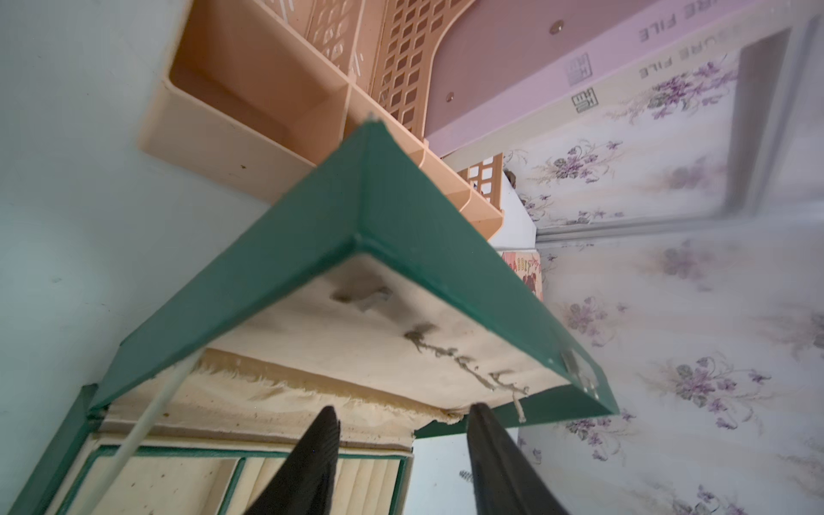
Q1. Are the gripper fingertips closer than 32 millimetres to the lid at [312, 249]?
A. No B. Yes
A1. A. No

